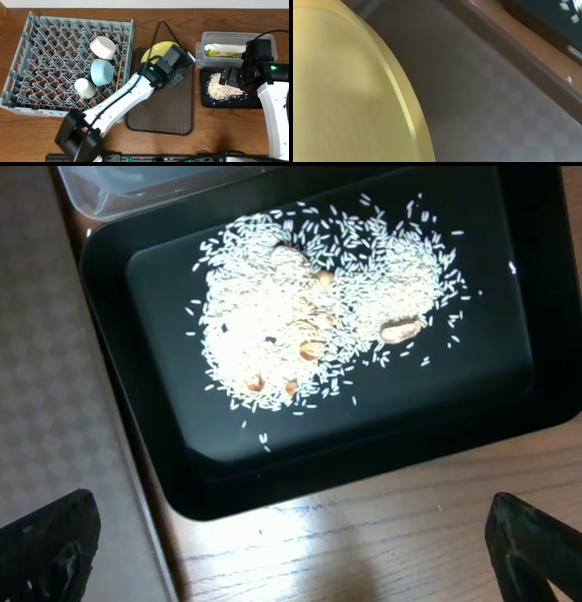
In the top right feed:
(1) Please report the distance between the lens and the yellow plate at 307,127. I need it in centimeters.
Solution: approximately 15.2cm
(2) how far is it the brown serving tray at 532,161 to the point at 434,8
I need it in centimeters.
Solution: approximately 16.7cm
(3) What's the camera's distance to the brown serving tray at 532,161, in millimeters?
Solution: approximately 231mm
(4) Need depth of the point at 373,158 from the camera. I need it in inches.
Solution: approximately 4.8in
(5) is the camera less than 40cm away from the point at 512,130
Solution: yes
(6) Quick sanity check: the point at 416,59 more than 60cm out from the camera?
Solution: no
